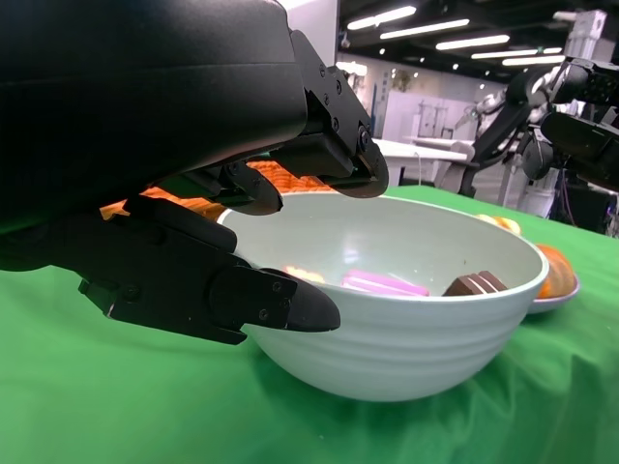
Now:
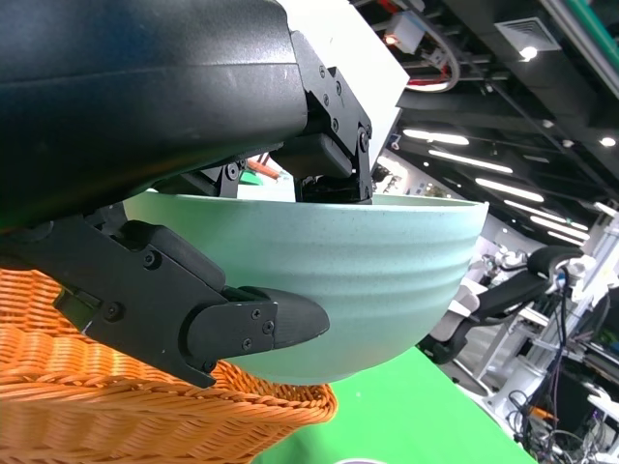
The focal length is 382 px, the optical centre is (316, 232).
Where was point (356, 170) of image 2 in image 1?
on the gripper
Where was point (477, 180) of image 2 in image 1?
[437, 46]
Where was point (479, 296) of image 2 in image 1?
[473, 145]
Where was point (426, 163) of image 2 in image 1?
[382, 50]
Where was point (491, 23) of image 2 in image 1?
out of view
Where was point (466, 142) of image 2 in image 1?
[413, 10]
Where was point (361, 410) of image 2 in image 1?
hidden
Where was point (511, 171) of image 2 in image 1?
[467, 22]
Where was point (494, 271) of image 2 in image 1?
[479, 119]
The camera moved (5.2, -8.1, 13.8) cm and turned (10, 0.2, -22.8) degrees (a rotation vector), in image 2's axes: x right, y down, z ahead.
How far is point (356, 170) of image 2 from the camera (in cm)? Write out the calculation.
Same point in image 1: it moves with the camera, so can't triangulate
Estimated depth: about 16.3 cm
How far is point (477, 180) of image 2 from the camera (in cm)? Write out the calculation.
Same point in image 1: (437, 46)
Lens distortion: small
Without the rotation = (437, 46) rotated by (-10, -0.2, 22.8) degrees = (476, 177)
Shift in y = 177 - 180 = -3 px, too small to triangulate
Estimated depth: about 588.1 cm
